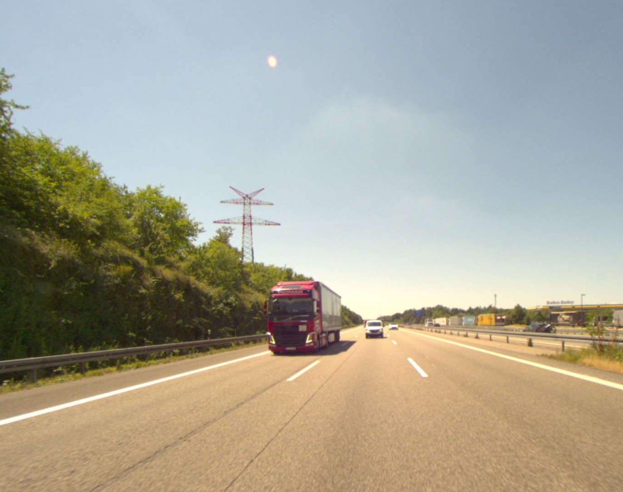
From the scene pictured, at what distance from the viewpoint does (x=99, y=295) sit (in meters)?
20.5

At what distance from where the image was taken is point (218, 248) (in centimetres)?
4116

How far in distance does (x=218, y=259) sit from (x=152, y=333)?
16.6 m

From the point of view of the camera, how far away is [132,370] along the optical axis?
16435 mm

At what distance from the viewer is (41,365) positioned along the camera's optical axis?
12946mm

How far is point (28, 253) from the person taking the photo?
58.3 feet

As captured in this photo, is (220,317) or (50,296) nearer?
(50,296)

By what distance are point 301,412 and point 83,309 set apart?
1548 centimetres

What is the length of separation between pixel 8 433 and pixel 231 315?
29825mm

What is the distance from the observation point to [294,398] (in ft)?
29.4

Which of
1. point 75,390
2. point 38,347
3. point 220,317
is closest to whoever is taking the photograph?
point 75,390

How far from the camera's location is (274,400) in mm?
8882

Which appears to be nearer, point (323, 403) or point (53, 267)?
point (323, 403)

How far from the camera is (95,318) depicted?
20297 millimetres

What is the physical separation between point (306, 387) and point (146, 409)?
12.2ft

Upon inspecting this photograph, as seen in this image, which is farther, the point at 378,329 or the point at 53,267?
the point at 378,329

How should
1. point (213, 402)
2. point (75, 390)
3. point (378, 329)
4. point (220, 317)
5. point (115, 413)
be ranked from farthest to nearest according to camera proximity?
point (378, 329) > point (220, 317) > point (75, 390) > point (213, 402) > point (115, 413)

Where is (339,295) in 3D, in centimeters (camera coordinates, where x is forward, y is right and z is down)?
(3487, 255, 420)

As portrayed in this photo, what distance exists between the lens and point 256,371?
15.0 m

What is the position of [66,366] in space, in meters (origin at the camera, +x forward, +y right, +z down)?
(13.87, -7.50, 3.89)

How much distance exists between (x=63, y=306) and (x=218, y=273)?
20.7m

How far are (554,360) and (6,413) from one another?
50.6ft

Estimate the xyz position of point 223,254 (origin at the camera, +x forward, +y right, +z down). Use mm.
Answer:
(41965, -7950, 1098)
